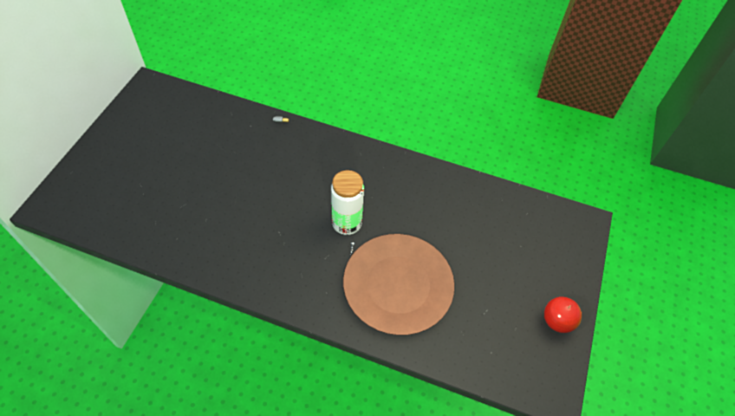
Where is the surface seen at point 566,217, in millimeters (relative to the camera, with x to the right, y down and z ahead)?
(437, 20, 1254)

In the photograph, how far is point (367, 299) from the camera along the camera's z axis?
1120mm

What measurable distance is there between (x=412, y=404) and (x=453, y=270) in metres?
0.759

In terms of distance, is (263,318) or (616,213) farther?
(616,213)

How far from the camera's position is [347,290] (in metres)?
1.120

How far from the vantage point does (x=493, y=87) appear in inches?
99.81

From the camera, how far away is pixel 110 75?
4.455 ft

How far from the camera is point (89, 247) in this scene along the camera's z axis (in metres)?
1.168

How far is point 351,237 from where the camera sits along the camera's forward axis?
1204 millimetres

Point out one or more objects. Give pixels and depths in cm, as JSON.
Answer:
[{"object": "plate", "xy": [399, 284], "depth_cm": 114.4}, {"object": "jar", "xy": [347, 202], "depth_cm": 110.0}]

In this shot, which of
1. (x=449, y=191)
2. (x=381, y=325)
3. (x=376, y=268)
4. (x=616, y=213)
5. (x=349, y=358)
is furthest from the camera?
(x=616, y=213)

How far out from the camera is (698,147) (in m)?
2.170

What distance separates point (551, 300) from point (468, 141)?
1.337 meters

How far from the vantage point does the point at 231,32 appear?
2.668 metres

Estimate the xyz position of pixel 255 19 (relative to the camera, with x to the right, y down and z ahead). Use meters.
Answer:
(-0.536, -0.900, 2.725)

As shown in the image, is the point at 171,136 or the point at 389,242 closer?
the point at 389,242

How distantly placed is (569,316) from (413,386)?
846mm

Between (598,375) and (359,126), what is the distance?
1290mm
